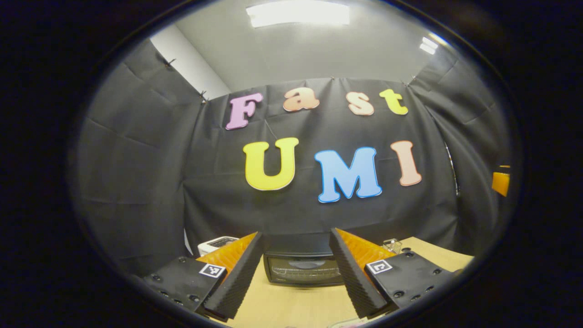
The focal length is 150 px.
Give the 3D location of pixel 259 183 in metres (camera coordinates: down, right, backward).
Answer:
(0.104, -0.181, -0.816)

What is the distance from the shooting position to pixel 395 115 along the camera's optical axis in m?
0.827

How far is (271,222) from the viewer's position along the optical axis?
75.0 cm

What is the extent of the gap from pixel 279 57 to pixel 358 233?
2.892m

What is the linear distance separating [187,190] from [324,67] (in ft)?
9.205

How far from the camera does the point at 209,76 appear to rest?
5.613 feet

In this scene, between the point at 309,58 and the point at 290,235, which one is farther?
the point at 309,58

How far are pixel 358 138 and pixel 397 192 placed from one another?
0.444 meters

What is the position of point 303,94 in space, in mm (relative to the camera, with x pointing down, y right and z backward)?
(-626, 96, -982)

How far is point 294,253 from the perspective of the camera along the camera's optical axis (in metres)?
0.403

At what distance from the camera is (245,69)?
1.997m

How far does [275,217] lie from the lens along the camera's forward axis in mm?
756

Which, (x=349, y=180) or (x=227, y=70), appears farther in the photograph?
(x=227, y=70)

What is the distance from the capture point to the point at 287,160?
83.4cm

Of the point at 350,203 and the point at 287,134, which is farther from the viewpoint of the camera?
the point at 287,134

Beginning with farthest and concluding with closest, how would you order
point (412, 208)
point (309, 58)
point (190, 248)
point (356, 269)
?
point (309, 58) > point (190, 248) > point (412, 208) > point (356, 269)

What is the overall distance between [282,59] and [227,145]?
2207 millimetres

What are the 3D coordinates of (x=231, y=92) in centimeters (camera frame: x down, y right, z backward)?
(-176.6, -123.0, -246.3)

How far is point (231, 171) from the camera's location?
868 mm

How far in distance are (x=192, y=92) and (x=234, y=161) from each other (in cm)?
101.1

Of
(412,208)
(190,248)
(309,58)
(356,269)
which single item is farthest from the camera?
(309,58)

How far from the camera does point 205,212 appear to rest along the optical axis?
809 millimetres

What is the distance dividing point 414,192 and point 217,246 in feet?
3.640
